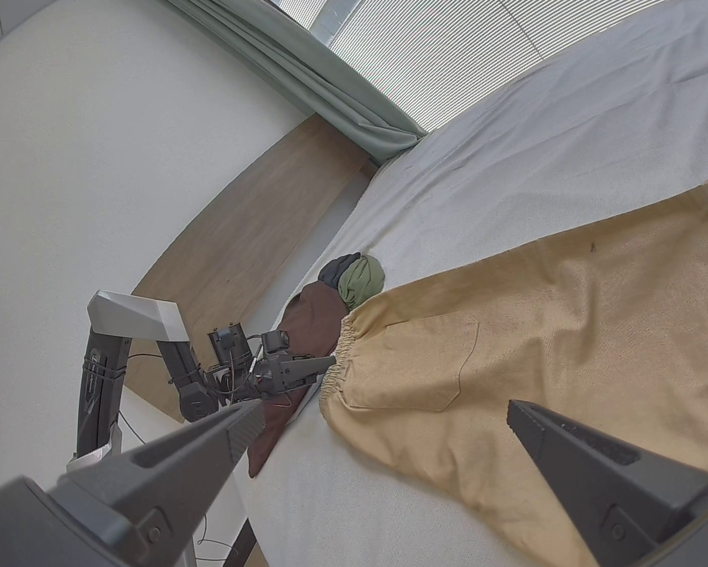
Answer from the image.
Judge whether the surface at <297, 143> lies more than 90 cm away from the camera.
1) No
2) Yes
2) Yes
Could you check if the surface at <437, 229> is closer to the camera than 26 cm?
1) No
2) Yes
1) No
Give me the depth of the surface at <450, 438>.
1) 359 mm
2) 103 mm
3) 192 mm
3) 192 mm
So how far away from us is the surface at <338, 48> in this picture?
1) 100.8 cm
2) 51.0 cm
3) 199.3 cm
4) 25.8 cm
1) 100.8 cm
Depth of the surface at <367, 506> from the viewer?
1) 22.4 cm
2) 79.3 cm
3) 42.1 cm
1) 22.4 cm
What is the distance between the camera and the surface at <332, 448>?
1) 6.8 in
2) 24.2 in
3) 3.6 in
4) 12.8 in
4) 12.8 in
